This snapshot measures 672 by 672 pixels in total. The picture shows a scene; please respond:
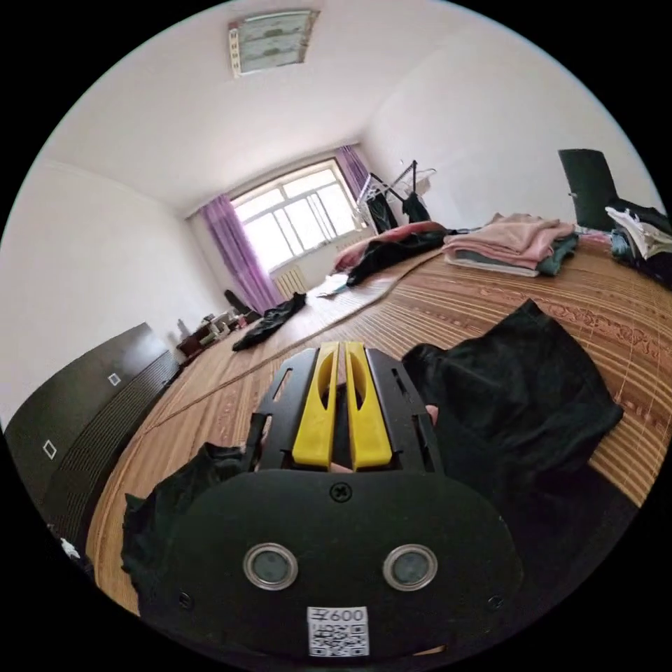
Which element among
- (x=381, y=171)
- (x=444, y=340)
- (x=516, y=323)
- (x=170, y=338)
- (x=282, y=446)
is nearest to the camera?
(x=282, y=446)

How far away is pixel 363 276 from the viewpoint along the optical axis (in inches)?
47.09

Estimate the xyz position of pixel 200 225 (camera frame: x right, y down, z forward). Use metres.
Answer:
(-3.336, -2.809, 3.567)

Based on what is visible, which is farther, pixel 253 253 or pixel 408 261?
pixel 253 253

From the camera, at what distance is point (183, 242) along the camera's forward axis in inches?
119.79

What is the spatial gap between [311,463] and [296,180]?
5847mm

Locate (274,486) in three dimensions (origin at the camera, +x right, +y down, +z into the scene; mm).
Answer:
(-19, 42, 47)

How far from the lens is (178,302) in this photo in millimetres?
2444

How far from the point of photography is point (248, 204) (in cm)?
391.6

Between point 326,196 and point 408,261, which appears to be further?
point 326,196

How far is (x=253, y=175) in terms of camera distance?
341.8 centimetres

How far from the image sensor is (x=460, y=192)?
2.491 metres

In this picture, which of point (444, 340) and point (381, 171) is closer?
point (444, 340)

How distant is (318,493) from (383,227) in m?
3.768

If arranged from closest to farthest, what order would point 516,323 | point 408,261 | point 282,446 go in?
point 282,446 → point 516,323 → point 408,261

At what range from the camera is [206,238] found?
12.198ft

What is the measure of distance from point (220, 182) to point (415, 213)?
4053mm

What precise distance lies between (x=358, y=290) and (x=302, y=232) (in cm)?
426.6

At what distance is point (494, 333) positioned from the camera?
0.373 m

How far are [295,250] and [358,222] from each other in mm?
1732

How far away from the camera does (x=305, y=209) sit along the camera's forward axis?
4317 millimetres

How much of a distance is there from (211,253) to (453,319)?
5.184 m

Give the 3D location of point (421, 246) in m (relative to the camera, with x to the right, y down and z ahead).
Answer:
(0.481, -0.555, 1.020)
